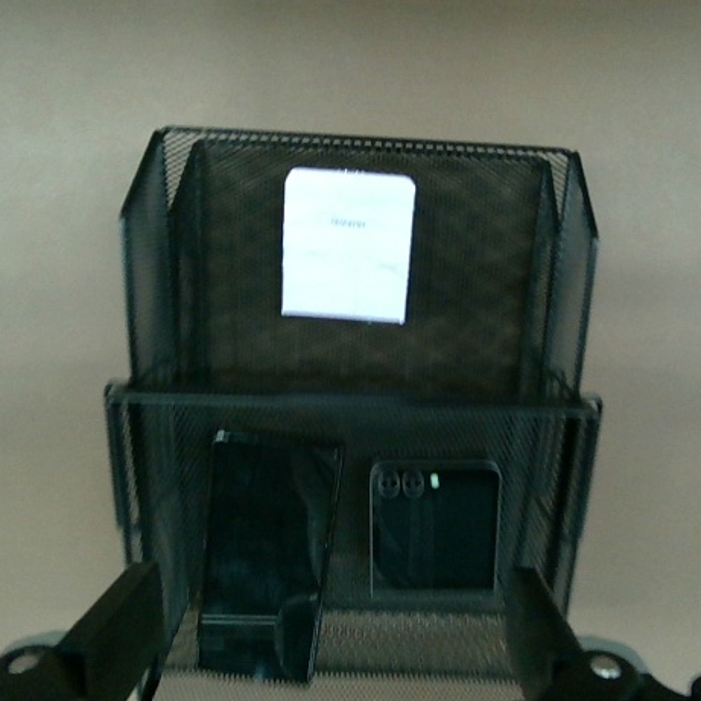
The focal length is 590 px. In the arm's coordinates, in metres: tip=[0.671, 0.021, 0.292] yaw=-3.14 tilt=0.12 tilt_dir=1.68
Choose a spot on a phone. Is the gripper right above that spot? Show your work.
Phone: pixel (275, 485)
Going straight down, the gripper lands at: (356, 358)
Offset right in the picture ~ -0.042 m
Offset up in the picture ~ -0.041 m
Picture right, in the arm's axes = (cos(yaw), sin(yaw)) = (cos(-3.14), sin(-3.14)) = (-1.000, -0.002)
Picture up, in the arm's axes = (-sin(yaw), cos(yaw)) = (0.002, -1.000)
Move = offset right * picture right + offset up * picture up = -0.042 * (-1.000, -0.002) + (-0.041) * (0.002, -1.000) = (0.042, 0.041) m
New position = tip + move = (0.671, 0.021) + (0.042, 0.041) = (0.713, 0.062) m
Distance to move = sqrt(0.042**2 + 0.041**2) = 0.059 m
Lined up (within 0.02 m)? 0.059 >= 0.02, so no
